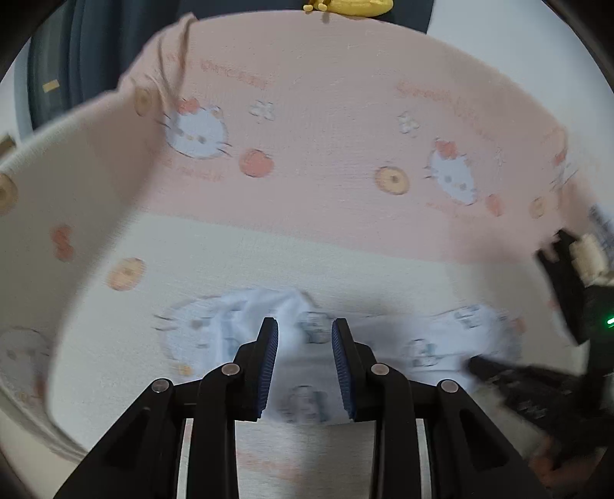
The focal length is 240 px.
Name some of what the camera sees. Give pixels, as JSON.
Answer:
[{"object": "dark curtain", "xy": [96, 46]}]

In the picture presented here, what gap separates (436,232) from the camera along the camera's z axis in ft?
1.213

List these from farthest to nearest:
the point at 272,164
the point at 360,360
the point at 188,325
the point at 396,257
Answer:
the point at 272,164, the point at 396,257, the point at 188,325, the point at 360,360

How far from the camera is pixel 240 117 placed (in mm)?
424

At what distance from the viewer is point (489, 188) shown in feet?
1.452

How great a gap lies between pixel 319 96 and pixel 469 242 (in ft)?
1.360

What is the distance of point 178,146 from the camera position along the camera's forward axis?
0.425 meters

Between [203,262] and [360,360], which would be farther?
[203,262]

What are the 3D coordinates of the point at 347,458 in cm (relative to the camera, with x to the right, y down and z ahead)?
(3.8, 17.6, 15.2)

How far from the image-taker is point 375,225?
14.53 inches

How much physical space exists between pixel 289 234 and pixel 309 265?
0.213 ft

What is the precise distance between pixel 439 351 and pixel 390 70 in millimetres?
534

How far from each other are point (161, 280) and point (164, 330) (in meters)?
0.076

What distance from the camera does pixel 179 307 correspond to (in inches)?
9.78

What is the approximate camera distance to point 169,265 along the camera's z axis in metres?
0.288

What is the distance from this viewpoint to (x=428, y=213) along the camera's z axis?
1.294 ft

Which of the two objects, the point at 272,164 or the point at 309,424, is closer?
the point at 309,424

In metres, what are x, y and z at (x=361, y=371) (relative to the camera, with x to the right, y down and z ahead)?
(0.020, 0.040, 0.076)
